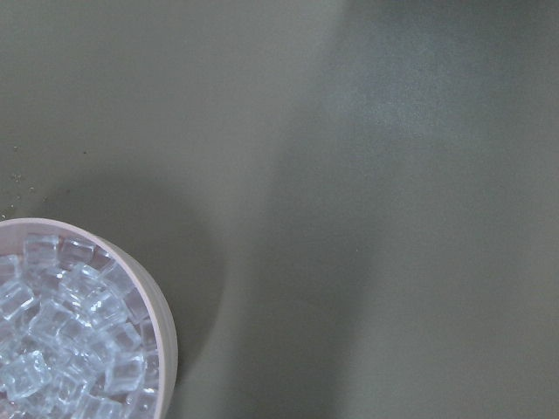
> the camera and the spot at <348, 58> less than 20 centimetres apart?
No.
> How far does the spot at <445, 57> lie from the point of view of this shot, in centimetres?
33.8 centimetres.
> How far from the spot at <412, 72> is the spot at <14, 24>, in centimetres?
39.5 centimetres.
